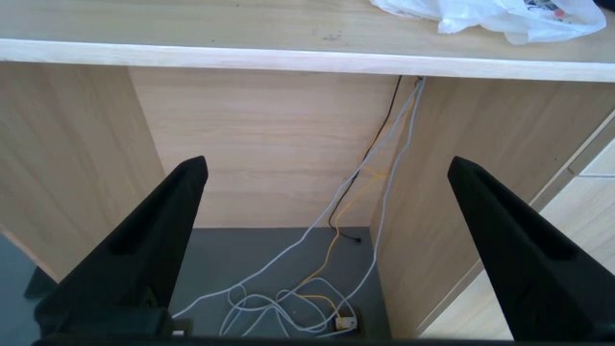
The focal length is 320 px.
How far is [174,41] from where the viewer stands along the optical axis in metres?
0.25

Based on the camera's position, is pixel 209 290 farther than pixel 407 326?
Yes

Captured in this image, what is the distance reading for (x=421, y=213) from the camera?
82.4 cm

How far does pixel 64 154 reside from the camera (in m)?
0.56

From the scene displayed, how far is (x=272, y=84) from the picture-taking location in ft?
2.68

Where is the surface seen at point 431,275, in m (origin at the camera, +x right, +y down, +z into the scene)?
(0.300, 0.230, 0.773)

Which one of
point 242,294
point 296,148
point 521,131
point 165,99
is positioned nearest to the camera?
point 521,131

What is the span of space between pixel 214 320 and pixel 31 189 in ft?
2.31

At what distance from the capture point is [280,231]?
1242 millimetres

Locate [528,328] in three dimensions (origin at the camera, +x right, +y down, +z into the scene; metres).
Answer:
(0.061, 0.040, 0.087)

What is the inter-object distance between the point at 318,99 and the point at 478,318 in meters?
0.67

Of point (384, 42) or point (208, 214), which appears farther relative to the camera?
point (208, 214)

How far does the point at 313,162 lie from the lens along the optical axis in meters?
1.01

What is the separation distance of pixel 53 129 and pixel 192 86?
1.123ft

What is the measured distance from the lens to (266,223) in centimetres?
122.9

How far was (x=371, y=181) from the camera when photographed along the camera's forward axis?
42.45 inches

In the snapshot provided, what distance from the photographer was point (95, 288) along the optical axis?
0.07 m

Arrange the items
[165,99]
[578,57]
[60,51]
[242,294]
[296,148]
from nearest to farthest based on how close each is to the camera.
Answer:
[60,51] < [578,57] < [165,99] < [296,148] < [242,294]

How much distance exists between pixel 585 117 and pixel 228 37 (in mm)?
428

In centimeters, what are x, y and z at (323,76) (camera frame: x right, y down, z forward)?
(3.8, -26.5, 80.8)

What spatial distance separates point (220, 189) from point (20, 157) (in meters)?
0.63

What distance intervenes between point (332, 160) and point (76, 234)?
681mm
